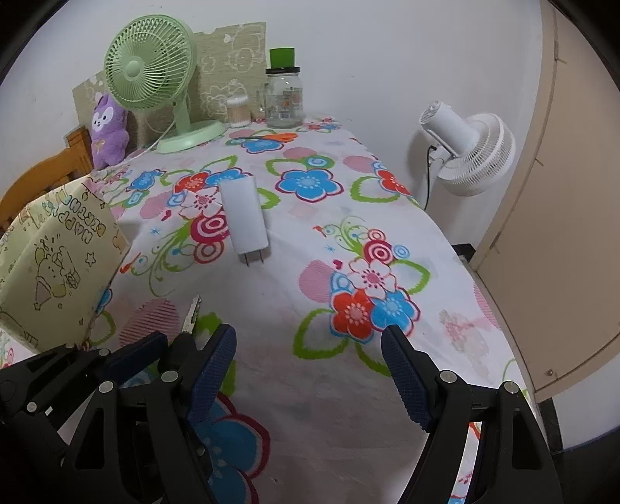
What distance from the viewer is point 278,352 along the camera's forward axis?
14.5 cm

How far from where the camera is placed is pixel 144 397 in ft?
0.198

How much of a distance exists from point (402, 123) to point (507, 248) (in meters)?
0.815

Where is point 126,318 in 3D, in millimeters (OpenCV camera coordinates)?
(-153, 44, 155)

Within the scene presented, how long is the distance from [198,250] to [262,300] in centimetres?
8.7

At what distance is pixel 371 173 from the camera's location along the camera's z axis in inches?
11.99

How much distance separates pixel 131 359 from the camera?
0.103 meters

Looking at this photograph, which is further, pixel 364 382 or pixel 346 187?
pixel 346 187

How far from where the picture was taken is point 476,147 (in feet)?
1.478

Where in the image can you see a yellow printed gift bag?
(58,264)

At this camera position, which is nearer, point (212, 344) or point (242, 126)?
point (212, 344)

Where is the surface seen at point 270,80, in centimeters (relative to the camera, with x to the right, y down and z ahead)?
(-7.8, -38.3, 38.0)

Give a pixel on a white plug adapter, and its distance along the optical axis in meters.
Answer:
[245, 216], 0.169 meters

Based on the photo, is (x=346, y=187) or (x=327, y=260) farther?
(x=346, y=187)

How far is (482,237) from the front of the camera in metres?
1.059

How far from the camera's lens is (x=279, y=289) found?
17.8 centimetres

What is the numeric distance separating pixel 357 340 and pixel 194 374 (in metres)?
0.107

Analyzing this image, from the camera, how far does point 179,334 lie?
0.459 ft

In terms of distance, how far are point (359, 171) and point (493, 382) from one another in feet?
0.965
